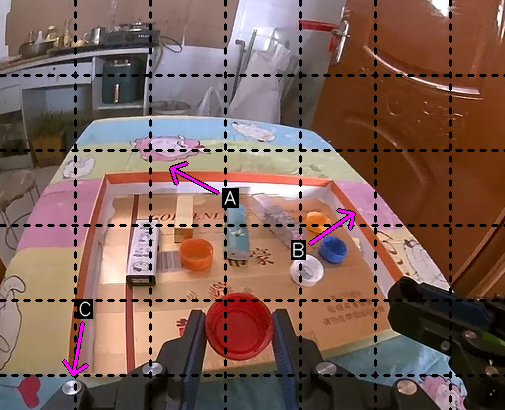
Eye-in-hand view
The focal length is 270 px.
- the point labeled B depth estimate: 330 mm
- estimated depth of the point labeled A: 378 mm
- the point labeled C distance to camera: 109 mm
